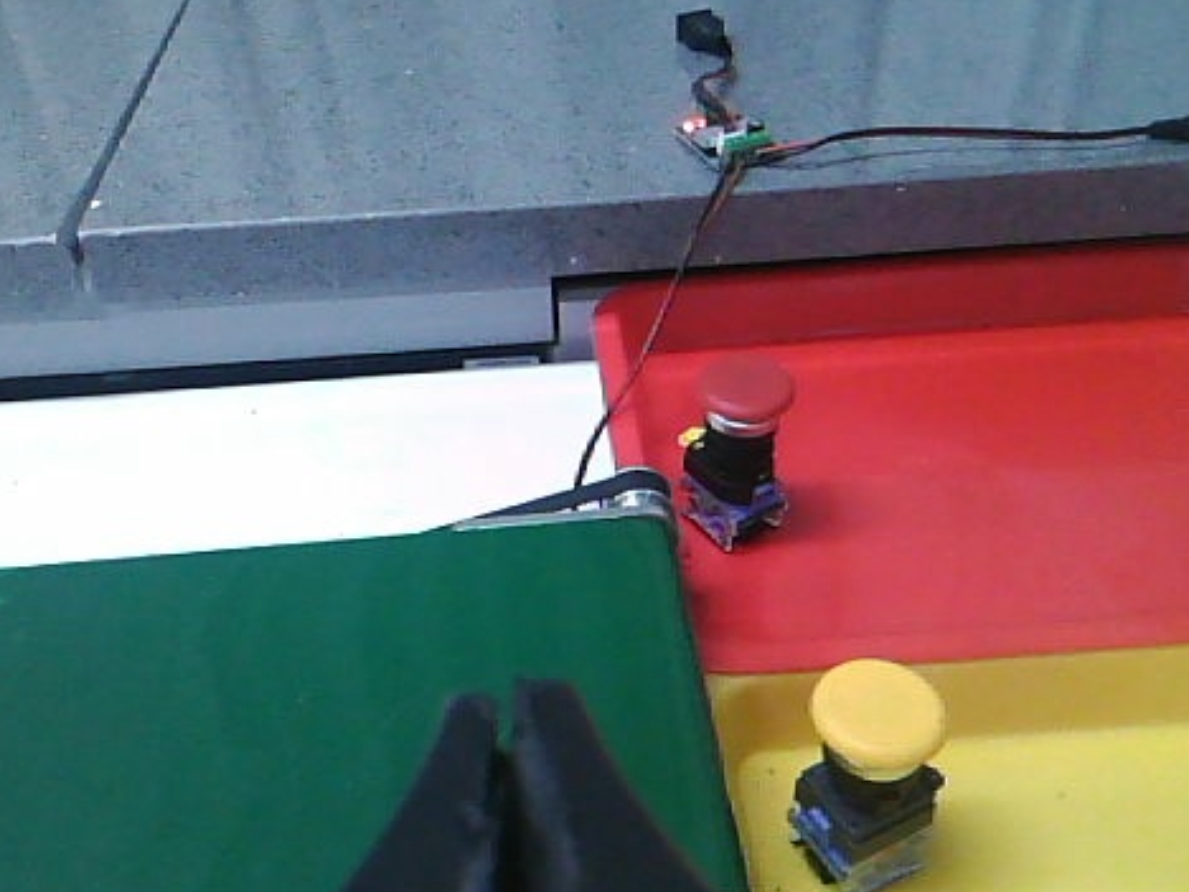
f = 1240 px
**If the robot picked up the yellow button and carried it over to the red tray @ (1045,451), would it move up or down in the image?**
up

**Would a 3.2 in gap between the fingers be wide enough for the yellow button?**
yes

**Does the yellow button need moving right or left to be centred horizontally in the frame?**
left

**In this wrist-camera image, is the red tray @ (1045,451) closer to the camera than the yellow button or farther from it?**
farther

